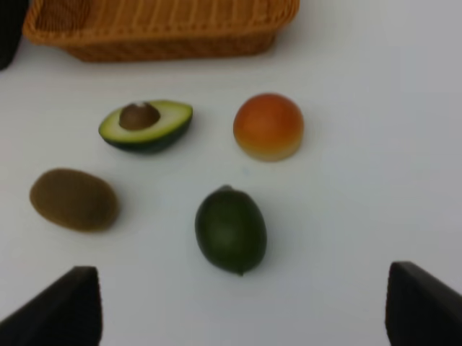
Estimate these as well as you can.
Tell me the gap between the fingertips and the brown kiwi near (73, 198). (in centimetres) 28.3 cm.
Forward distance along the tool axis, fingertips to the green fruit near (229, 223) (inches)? 7.4 in.
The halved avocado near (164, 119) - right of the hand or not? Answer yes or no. No.
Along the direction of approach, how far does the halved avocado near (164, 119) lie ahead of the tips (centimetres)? 30.6 cm.
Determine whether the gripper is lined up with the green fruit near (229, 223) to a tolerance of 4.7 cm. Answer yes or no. No.
